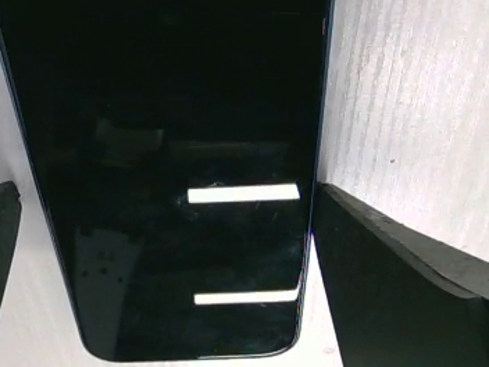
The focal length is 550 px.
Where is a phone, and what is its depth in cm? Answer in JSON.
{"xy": [161, 20], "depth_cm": 11.2}
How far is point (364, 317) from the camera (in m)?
0.111
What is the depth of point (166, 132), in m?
0.128
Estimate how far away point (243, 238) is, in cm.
14.7
